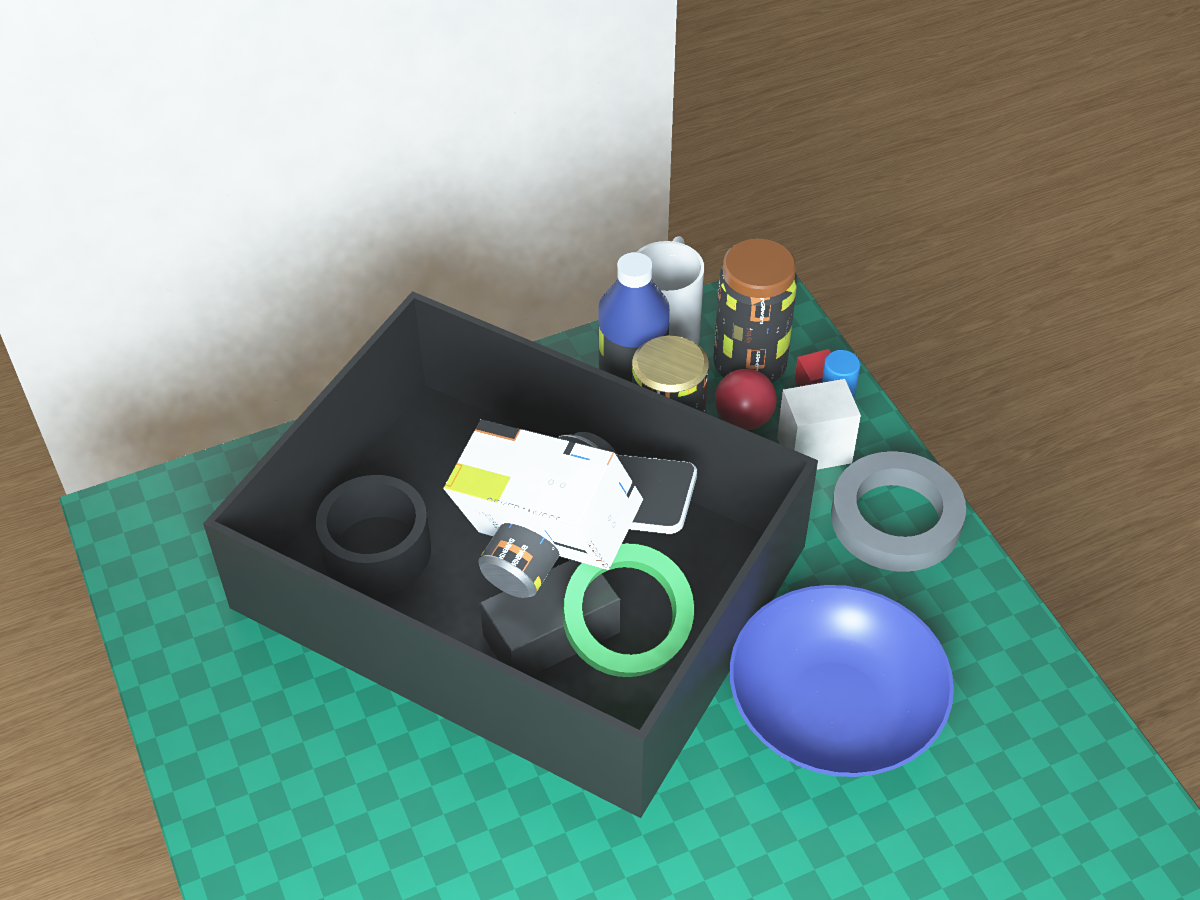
Give me the range from the camera to the ball at column 745, row 399.
a. 1.5 meters
b. 2.7 meters
c. 9.0 meters
d. 4.9 meters
Answer: a
Tell me how far into the scene the bowl at column 841, row 680 sits, measured from the camera.
a. 1.4 meters
b. 0.9 meters
Answer: a
Would you say the block at column 820, row 422 lies more than 0.6 meters from where the camera is?
a. Yes
b. No
Answer: a
How far back from the lens is the jar at column 755, row 308?
a. 1.5 meters
b. 2.6 meters
Answer: a
